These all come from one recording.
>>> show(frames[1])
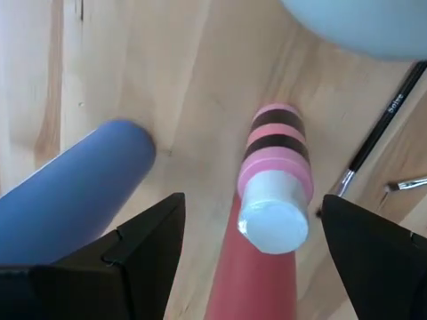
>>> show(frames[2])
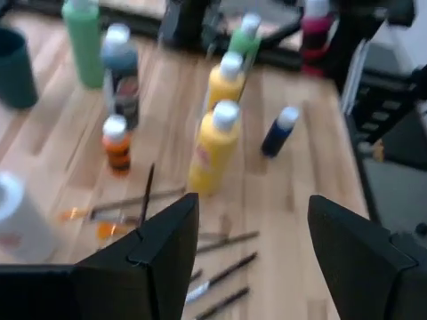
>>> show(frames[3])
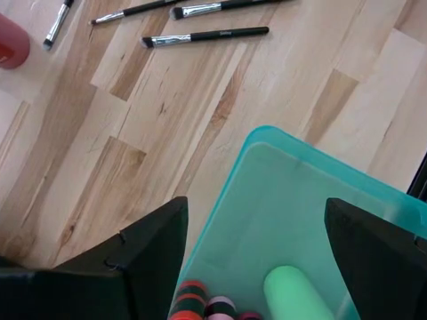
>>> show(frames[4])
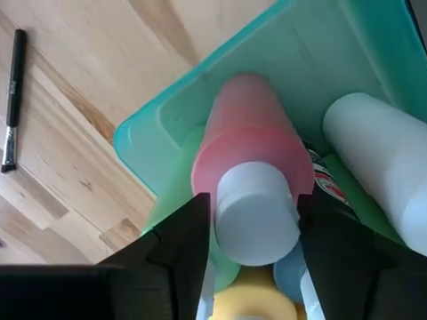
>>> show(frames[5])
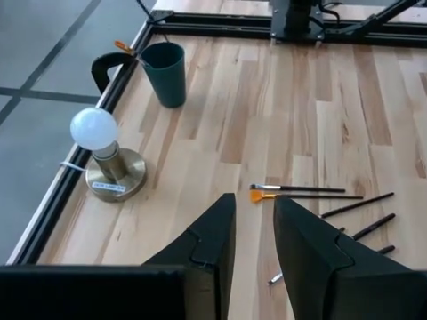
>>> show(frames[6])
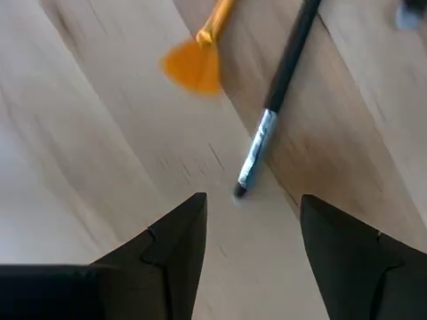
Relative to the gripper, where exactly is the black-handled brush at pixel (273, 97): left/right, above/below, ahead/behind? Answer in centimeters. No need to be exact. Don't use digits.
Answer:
Right one centimetre / up four centimetres / forward one centimetre.
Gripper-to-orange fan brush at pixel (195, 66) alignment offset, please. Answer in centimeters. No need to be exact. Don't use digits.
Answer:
Left two centimetres / up five centimetres.
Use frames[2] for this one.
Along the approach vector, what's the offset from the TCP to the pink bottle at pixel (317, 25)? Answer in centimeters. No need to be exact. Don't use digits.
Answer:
Twenty-eight centimetres.
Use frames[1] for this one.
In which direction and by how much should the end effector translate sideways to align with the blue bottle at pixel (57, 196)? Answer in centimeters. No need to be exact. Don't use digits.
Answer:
Left nine centimetres.
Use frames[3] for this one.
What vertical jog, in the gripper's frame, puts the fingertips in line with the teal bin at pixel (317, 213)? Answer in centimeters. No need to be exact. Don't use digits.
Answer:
Down ten centimetres.
